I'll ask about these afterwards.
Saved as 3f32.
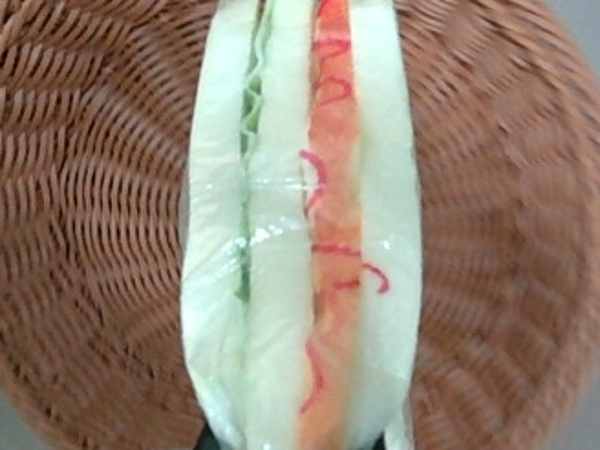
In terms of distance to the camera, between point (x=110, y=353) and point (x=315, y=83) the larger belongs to point (x=110, y=353).
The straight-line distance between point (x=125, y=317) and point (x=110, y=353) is two centimetres.
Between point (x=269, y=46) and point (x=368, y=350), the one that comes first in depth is point (x=368, y=350).
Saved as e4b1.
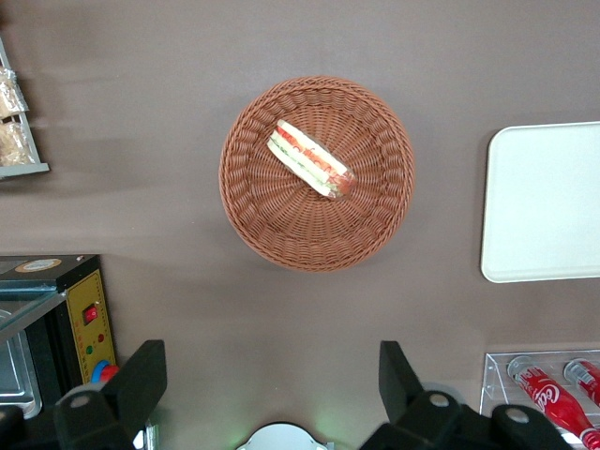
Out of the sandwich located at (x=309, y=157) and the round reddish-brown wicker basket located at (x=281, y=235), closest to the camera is the sandwich.
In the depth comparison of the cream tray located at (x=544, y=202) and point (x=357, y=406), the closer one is the cream tray located at (x=544, y=202).
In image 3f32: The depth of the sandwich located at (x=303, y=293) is thirteen centimetres.
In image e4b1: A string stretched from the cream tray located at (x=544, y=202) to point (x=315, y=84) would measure forty-three centimetres.
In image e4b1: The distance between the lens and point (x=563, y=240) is sixty-two centimetres.
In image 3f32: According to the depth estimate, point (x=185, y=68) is thirty-two centimetres from the camera.
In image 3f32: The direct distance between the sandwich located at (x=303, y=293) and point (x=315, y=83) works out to five centimetres.
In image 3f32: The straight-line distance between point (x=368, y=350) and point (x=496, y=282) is twenty-two centimetres.
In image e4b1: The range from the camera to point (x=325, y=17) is fifty-four centimetres.
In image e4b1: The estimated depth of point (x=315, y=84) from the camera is fifty-one centimetres.
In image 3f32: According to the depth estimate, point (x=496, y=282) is thirty-three centimetres from the camera.
